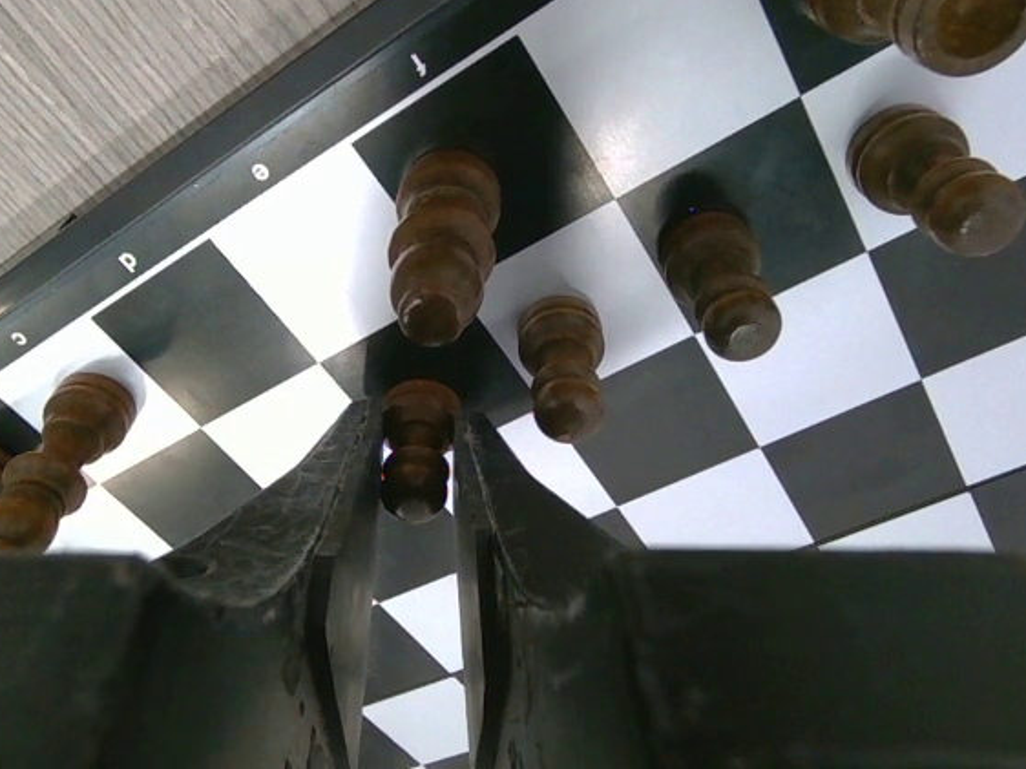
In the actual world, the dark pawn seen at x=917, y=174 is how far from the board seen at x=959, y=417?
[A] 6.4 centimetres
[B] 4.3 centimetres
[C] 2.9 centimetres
A
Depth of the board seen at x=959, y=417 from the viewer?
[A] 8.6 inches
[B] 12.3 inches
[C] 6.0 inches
C
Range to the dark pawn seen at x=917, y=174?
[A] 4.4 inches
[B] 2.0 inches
A
